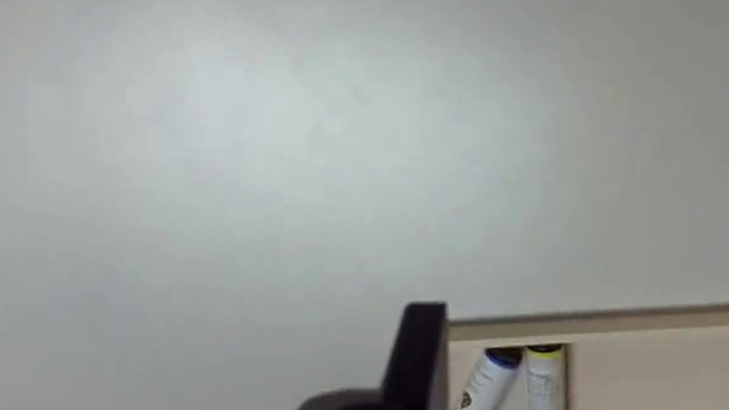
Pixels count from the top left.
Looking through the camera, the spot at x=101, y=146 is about 22.9 in away.
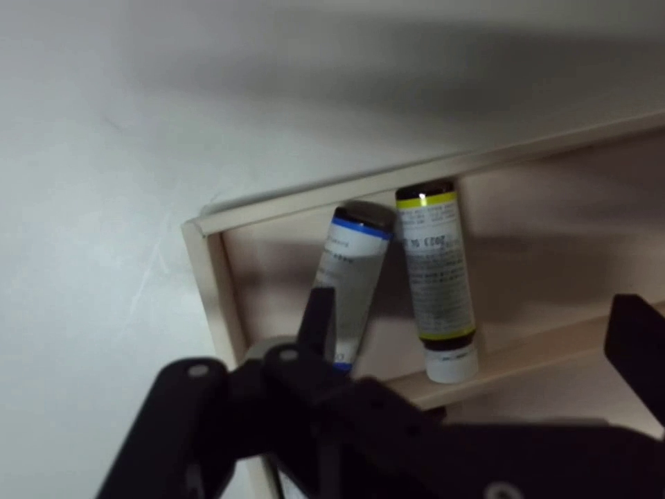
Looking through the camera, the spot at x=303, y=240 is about 8.1 in away.
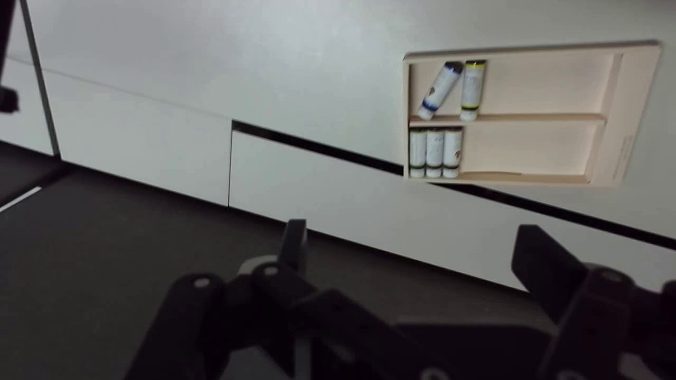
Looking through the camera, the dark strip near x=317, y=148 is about 24.3 in away.
